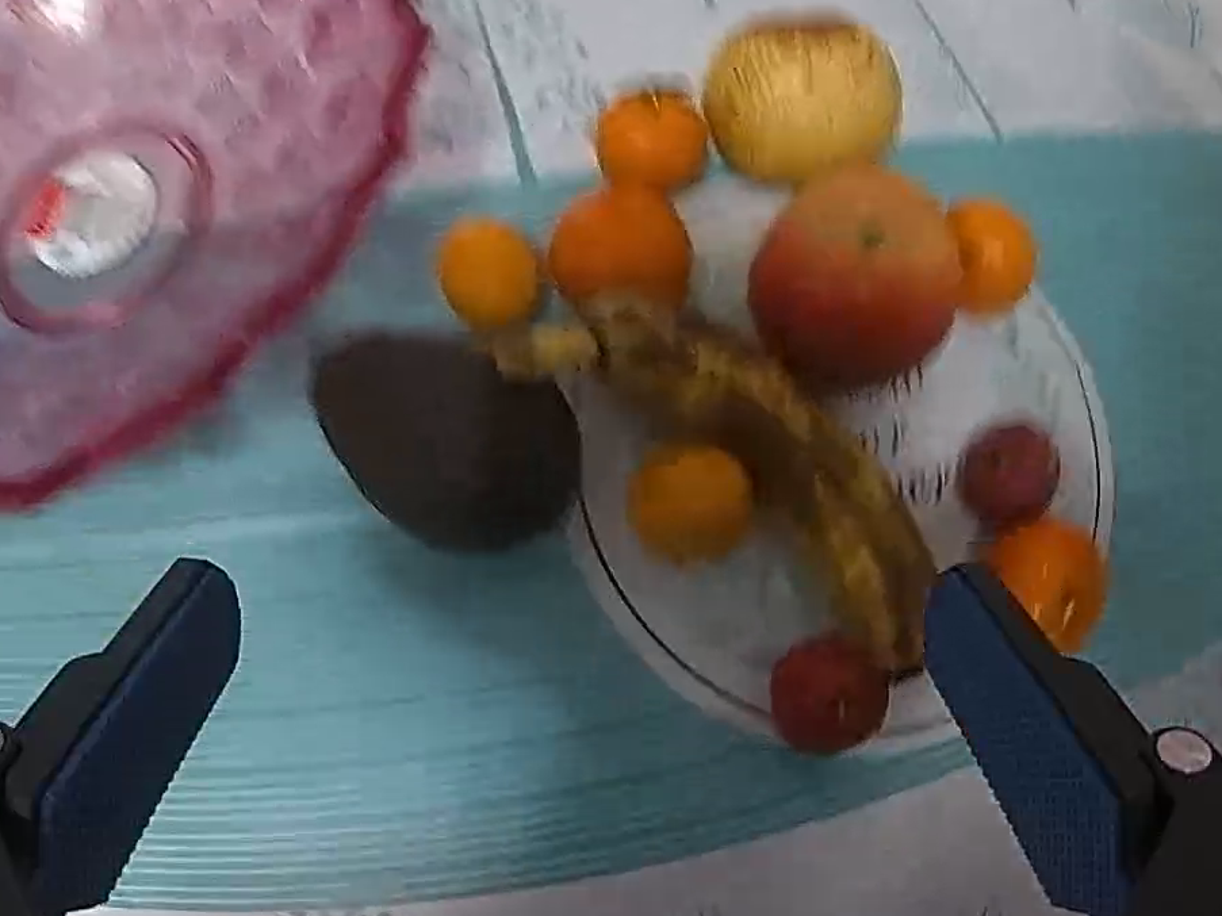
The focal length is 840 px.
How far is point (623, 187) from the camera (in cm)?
26.4
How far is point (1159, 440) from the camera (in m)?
0.27
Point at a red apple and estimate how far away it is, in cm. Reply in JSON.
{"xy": [858, 264], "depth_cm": 22.9}
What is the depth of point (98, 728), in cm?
7.0
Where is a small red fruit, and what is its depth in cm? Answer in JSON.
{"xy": [828, 685], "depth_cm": 19.9}
